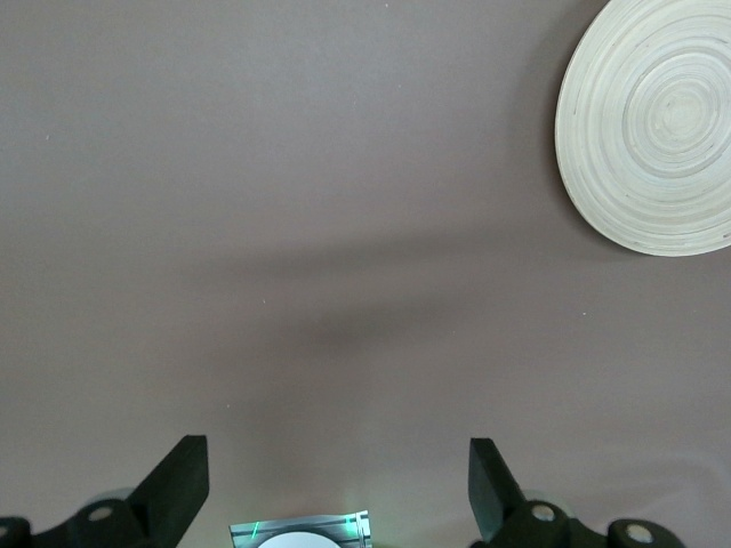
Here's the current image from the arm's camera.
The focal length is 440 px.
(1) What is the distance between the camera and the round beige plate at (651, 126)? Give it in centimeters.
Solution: ~47.4 cm
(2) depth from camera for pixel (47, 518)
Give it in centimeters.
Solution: ~60.3 cm
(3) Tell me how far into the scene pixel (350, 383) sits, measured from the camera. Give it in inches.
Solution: ~22.0 in
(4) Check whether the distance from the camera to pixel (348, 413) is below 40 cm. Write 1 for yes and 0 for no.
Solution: 0
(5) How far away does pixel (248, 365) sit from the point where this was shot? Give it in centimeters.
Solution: ~54.4 cm
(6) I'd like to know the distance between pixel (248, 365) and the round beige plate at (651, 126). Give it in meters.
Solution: ~0.534 m
